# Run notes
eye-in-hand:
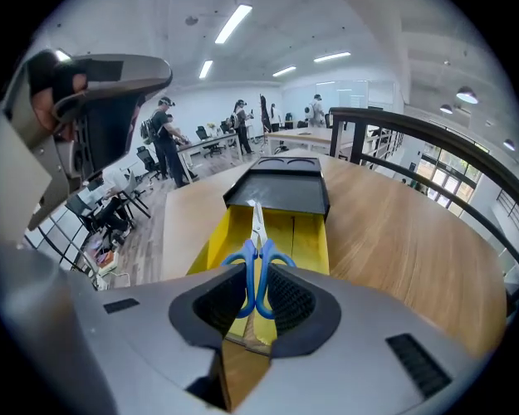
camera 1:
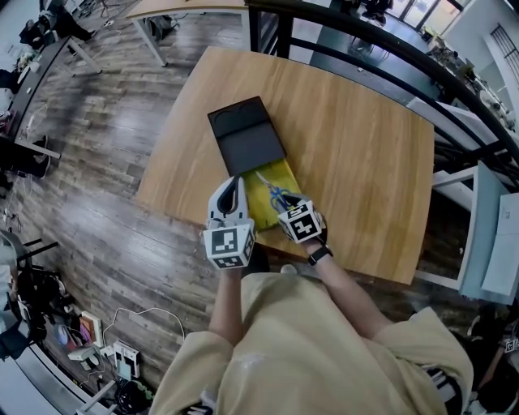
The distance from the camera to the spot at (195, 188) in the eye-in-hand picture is 473 millimeters.
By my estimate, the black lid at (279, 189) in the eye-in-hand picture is 271 millimeters from the camera.
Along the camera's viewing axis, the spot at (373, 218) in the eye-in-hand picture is 243 millimeters out.
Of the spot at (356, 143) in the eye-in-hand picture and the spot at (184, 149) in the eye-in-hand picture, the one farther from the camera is the spot at (184, 149) in the eye-in-hand picture.
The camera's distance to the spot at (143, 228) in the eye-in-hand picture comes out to 1450 millimeters.
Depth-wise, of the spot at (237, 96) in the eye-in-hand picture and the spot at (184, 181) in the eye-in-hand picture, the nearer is the spot at (184, 181) in the eye-in-hand picture.
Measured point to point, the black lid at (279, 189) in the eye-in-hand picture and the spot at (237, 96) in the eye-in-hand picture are 6001 millimeters apart.
